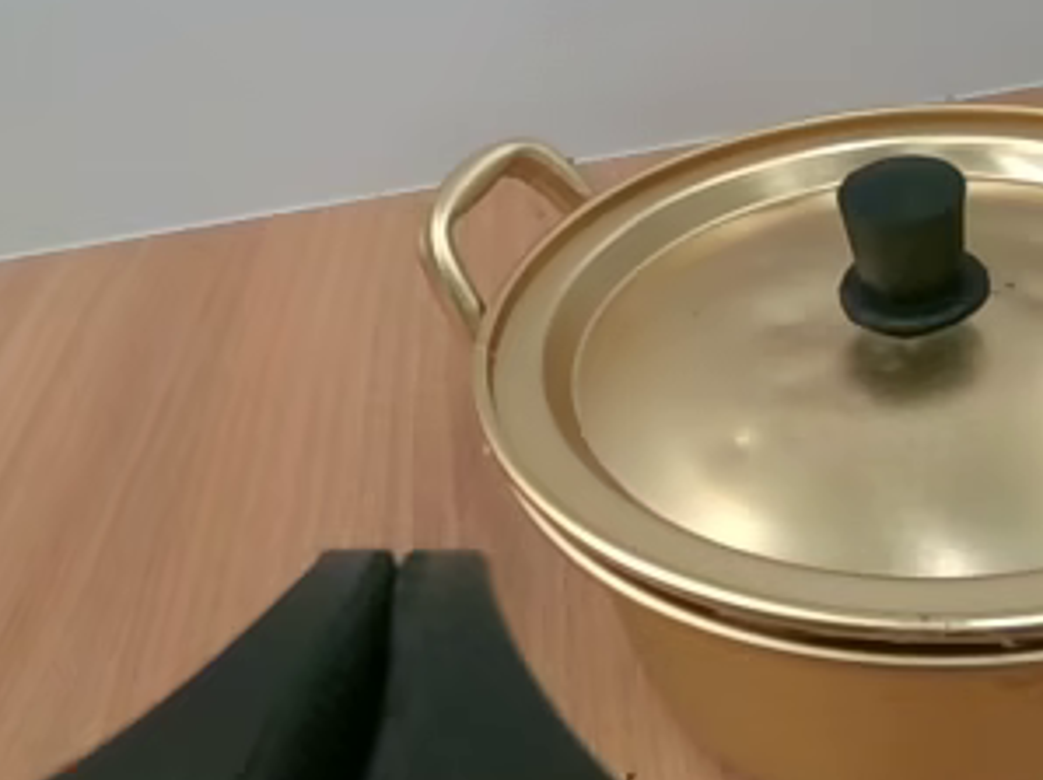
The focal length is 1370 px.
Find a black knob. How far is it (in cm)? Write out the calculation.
Position in the image: (911, 285)
Opposite edges: (910, 158), (916, 333)
Span in the image = sqrt((916 - 910)^2 + (333 - 158)^2) = 175 px
Actual span ≈ 3.2 cm
Distance from the camera = focal length * actual span / span in the image = 1370 * 3.2 / 175 = 25.1 cm
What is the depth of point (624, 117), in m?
0.490
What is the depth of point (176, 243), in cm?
49.8
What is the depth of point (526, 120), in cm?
49.1
